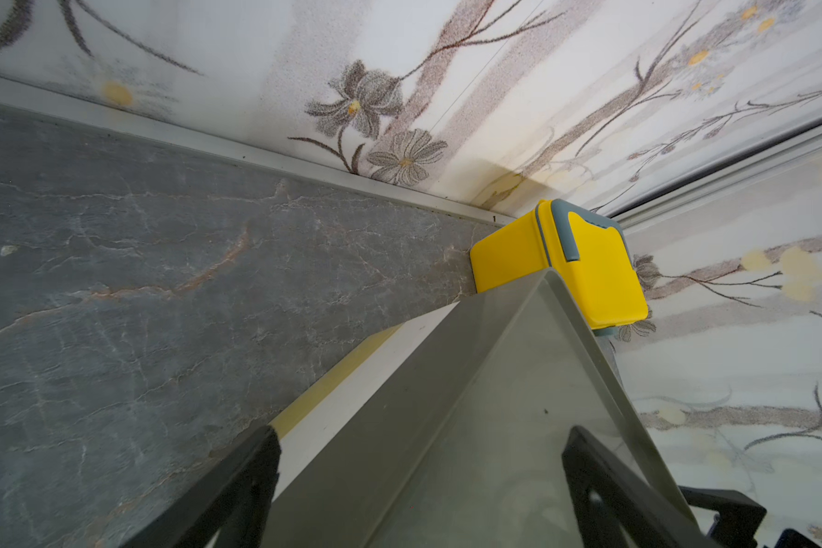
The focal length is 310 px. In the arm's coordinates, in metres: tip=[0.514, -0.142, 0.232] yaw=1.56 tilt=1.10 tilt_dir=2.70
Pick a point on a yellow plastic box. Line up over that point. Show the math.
Yellow plastic box: pixel (558, 237)
Going straight down, the gripper lands at: (248, 440)
Error right in the image ≈ 0.258 m
Error up in the image ≈ 0.199 m
Image right, in the arm's axes = (cos(yaw), sin(yaw)) = (cos(1.56), sin(1.56)) = (0.011, 1.000)
Image up, in the arm's axes = (-sin(yaw), cos(yaw)) = (-1.000, 0.011)
Move = error right × image right + error up × image up = 0.258 × (0.011, 1.000) + 0.199 × (-1.000, 0.011) = (-0.196, 0.260) m
Goal = tip + move = (0.514, -0.142) + (-0.196, 0.260) = (0.318, 0.118) m
Length of the move = √((-0.196)² + 0.260²) = 0.326 m
Lined up already (within 0.02 m)? 0.326 ≥ 0.02, so no
